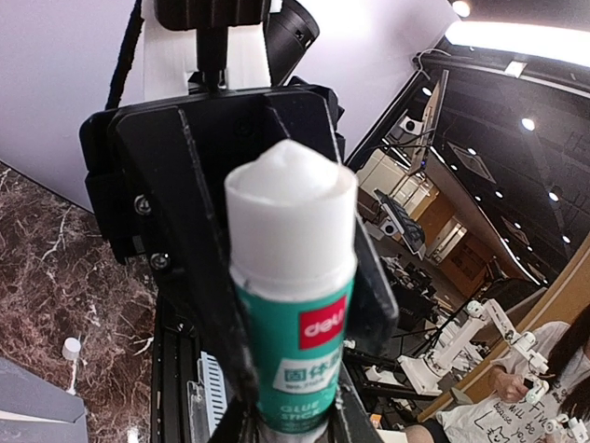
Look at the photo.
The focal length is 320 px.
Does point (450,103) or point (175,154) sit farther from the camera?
Point (450,103)

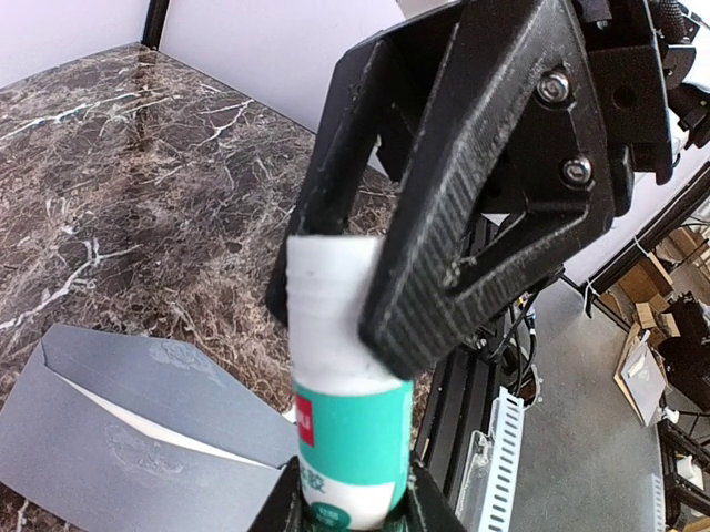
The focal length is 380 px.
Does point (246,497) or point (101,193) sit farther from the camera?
Point (101,193)

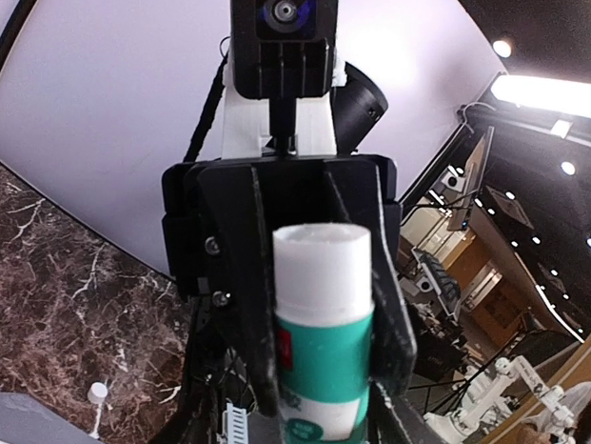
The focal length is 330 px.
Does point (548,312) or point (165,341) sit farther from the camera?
Point (548,312)

